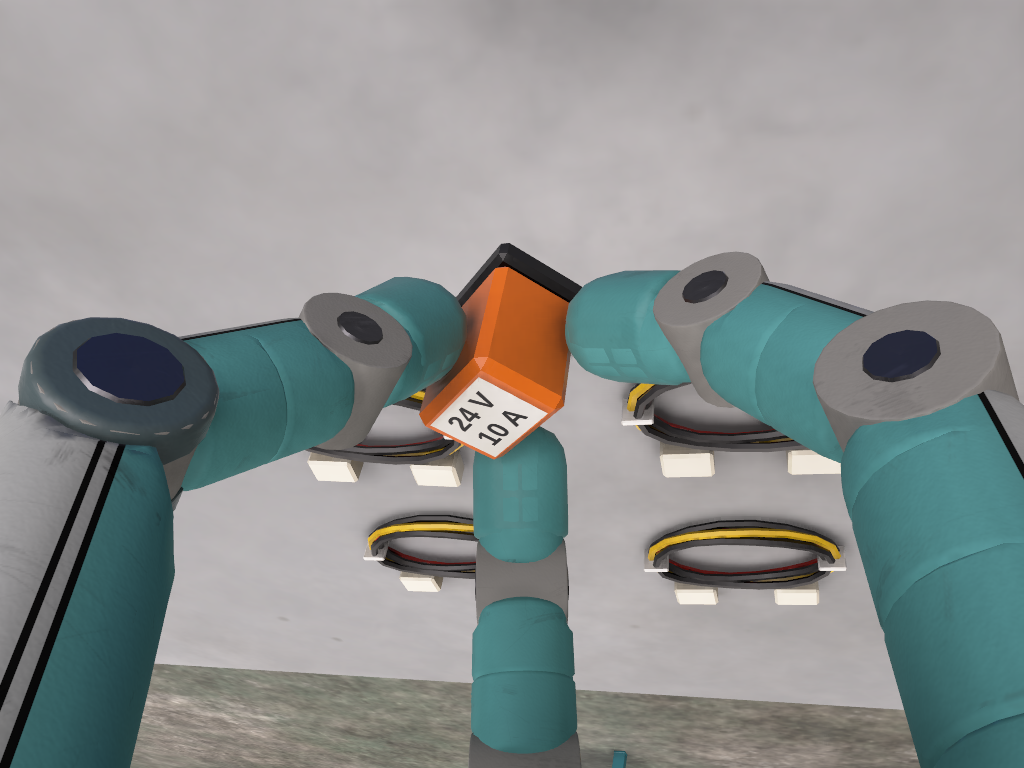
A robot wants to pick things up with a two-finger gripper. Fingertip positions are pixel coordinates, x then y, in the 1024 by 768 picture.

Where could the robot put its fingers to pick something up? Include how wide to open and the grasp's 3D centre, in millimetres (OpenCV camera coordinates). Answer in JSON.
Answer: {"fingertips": [[727, 517], [733, 591]], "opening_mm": 87, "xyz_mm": [124, 98, 437]}

